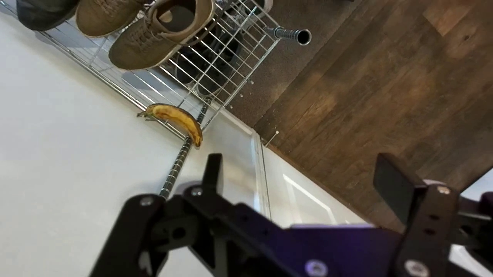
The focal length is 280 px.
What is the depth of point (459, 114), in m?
1.458
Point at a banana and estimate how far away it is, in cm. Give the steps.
Location: (165, 112)
Edge pixels: (148, 106), (202, 134)
Size in the image = sqrt((202 - 148)^2 + (134 - 106)^2) = 61 px
Physical size ≈ 15.7 cm
Distance = focal length * physical size / size in the image = 280 * 15.7 / 61 = 72.1 cm
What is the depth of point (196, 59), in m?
1.085
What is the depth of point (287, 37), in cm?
53.3
